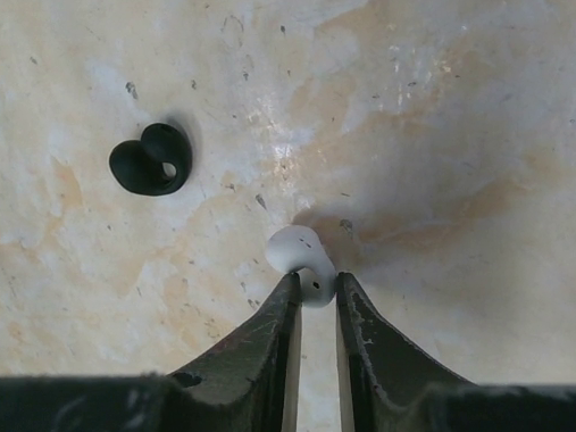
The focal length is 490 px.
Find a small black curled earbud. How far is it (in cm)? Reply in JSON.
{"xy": [143, 159], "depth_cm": 15.9}
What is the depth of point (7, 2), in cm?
16.8
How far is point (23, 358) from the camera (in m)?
0.26
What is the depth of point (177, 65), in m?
0.15
